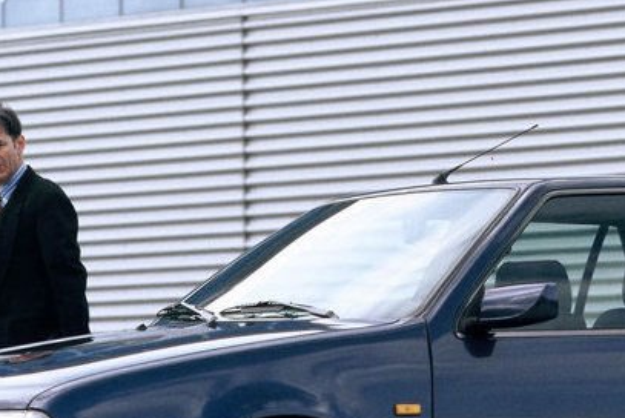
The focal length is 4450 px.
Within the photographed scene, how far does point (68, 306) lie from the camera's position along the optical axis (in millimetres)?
15768

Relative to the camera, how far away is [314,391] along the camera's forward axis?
12.7 metres

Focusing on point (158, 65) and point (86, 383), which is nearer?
point (86, 383)

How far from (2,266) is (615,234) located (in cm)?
275

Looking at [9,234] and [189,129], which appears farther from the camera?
[189,129]

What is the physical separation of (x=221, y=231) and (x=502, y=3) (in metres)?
3.77

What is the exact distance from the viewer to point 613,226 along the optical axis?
14.0 metres

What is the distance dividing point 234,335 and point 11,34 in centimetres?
2504

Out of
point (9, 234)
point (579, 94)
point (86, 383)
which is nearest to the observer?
point (86, 383)

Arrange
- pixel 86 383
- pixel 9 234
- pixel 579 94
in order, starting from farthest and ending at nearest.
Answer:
pixel 579 94, pixel 9 234, pixel 86 383

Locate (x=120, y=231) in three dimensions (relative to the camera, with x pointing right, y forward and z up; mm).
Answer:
(-1584, 36787, -184)

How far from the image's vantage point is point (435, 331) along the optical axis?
13.1 m

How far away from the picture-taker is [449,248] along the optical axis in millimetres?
13550

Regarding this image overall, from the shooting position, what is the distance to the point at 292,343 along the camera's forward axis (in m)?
12.7

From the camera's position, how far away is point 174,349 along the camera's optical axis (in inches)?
504

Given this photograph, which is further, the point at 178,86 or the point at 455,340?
the point at 178,86

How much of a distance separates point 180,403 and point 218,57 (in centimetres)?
2359

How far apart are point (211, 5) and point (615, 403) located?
22.8 m

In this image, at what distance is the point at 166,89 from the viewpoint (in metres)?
36.4

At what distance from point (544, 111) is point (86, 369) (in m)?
20.9

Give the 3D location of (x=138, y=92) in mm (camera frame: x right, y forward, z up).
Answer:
(-1428, 36674, 955)

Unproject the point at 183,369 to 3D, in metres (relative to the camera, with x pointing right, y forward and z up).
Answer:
(-0.36, 12.51, -0.45)

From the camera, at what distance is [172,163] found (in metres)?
36.4
